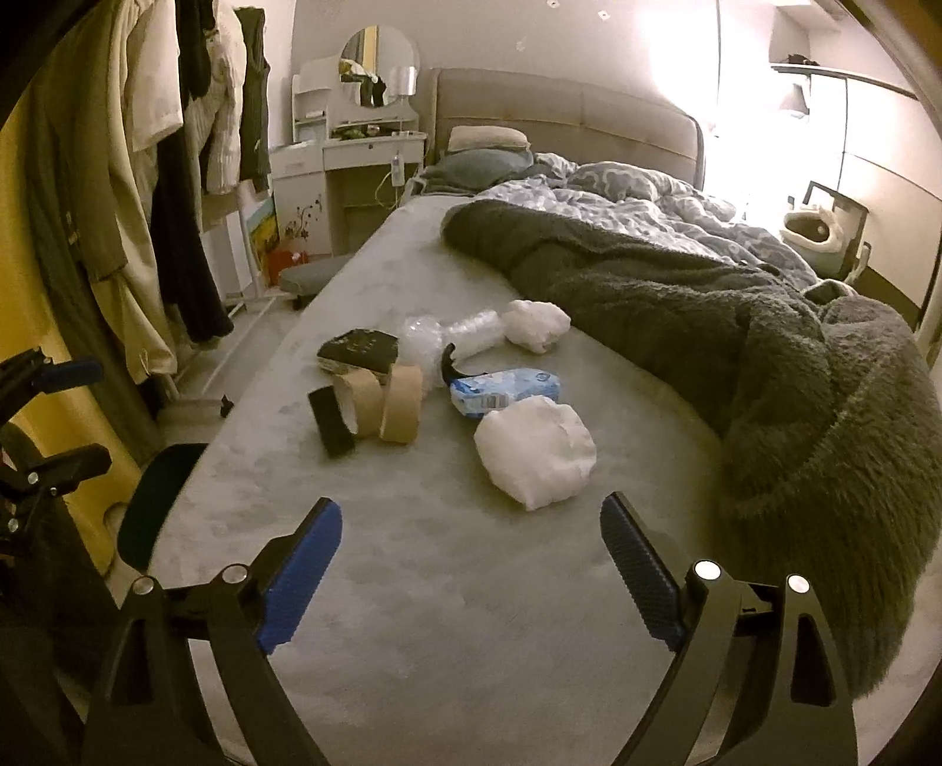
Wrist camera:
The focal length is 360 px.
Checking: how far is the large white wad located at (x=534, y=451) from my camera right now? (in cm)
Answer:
20.8cm.
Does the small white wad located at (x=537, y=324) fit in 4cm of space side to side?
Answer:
Nope.
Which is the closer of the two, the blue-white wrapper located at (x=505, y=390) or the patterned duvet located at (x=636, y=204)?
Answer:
The blue-white wrapper.
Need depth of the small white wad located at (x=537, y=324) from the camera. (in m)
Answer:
0.321m.
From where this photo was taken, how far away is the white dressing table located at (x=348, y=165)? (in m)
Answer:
1.360m.
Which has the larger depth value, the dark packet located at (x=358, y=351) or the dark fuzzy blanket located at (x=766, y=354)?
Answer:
The dark packet.
